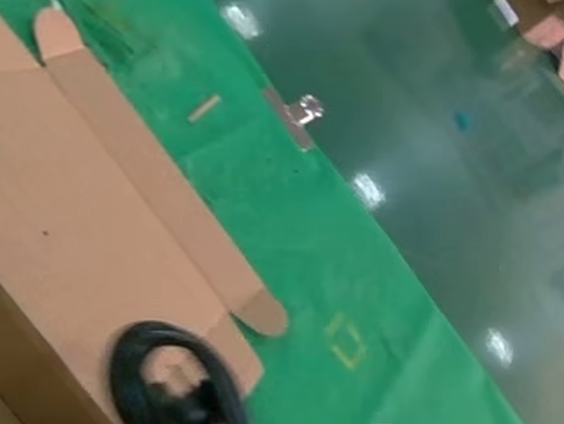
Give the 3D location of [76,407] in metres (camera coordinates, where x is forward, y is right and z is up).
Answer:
(0.372, -0.107, -0.102)

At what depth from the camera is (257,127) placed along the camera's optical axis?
66.3cm

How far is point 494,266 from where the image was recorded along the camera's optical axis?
105.88 inches

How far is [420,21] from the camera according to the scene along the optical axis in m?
3.320

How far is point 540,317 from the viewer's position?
2.743 m

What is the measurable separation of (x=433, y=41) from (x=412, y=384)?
115.50 inches

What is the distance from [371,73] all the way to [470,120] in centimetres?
70.1

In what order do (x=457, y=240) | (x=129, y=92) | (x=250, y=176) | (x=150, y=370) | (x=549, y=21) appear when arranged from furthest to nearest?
1. (x=549, y=21)
2. (x=457, y=240)
3. (x=250, y=176)
4. (x=129, y=92)
5. (x=150, y=370)

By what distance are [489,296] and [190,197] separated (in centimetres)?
218.8

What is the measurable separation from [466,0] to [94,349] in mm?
3941

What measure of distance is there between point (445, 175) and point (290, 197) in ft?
7.275

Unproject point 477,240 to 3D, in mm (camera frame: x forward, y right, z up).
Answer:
(2681, 773, -111)

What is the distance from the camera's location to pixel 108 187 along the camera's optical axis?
1.651 feet

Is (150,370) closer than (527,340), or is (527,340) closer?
(150,370)

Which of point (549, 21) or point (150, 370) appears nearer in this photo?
point (150, 370)

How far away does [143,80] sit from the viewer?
58.9 cm

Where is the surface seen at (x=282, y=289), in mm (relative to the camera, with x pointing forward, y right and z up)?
(579, 1, -64)

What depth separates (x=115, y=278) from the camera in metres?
0.459

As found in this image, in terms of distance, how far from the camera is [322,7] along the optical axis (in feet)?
8.880

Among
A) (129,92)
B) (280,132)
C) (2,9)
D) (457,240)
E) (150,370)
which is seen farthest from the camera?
(457,240)

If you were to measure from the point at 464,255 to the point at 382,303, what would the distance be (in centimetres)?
199.5

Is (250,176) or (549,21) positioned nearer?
(250,176)

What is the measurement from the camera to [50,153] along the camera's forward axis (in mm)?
477
